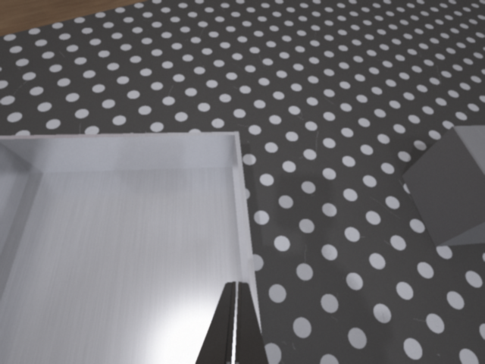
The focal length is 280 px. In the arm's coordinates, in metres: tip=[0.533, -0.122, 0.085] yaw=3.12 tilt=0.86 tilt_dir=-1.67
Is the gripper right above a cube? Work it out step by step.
Cube: at (451, 186)
Spot straight below the gripper: (229, 314)
Error right in the picture ≈ 0.137 m
Error up in the picture ≈ 0.072 m
Picture right, in the arm's axes = (cos(yaw), sin(yaw)) = (cos(3.12), sin(3.12)) = (-1.000, 0.022)
Picture up, in the arm's axes = (-sin(yaw), cos(yaw)) = (-0.022, -1.000)
Move = error right × picture right + error up × picture up = 0.137 × (-1.000, 0.022) + 0.072 × (-0.022, -1.000) = (-0.139, -0.069) m
New position = tip + move = (0.533, -0.122) + (-0.139, -0.069) = (0.394, -0.191) m
Distance to move = √((-0.139)² + (-0.069)²) = 0.155 m
Lined up (within 0.02 m)? 0.155 ≥ 0.02, so no
